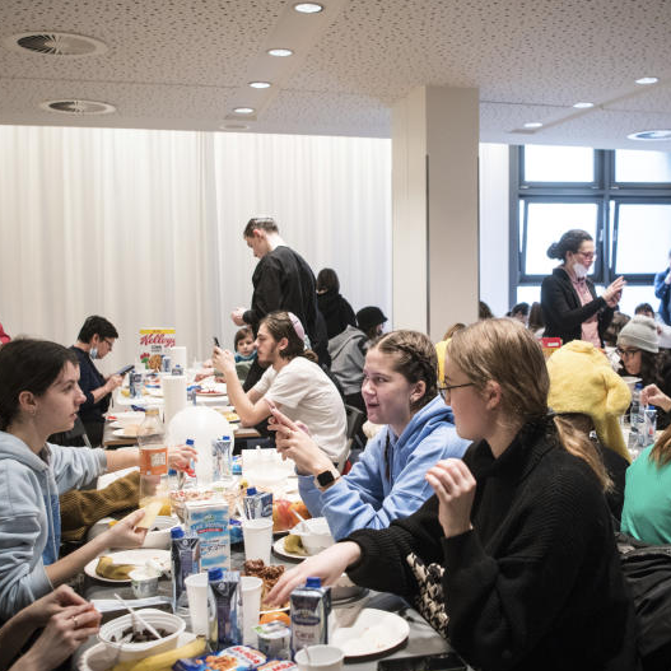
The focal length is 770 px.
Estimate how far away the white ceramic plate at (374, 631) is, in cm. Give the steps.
Edge pixels: (330, 636), (409, 636)
Actual span ≈ 16.9 cm
Span in the image = 409 - 330 = 79 px
Depth = focal length · actual span / span in the image = 770 · 16.9 / 79 = 164.7 cm
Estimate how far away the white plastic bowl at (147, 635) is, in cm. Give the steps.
Edge pixels: (105, 646), (182, 620)
Actual span ≈ 17.0 cm
Span in the image = √((182 - 105)² + (646 - 620)²) = 81 px
Depth = focal length · actual span / span in the image = 770 · 17.0 / 81 = 161.6 cm
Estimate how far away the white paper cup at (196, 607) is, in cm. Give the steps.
Edge pixels: (196, 573), (197, 635)
Actual span ≈ 13.1 cm
Span in the image = √((197 - 196)² + (635 - 573)²) = 62 px
Depth = focal length · actual span / span in the image = 770 · 13.1 / 62 = 162.7 cm
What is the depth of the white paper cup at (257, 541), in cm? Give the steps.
Edge pixels: (264, 518), (264, 564)
Actual span ≈ 12.2 cm
Span in the image = 564 - 518 = 46 px
Depth = focal length · actual span / span in the image = 770 · 12.2 / 46 = 204.2 cm
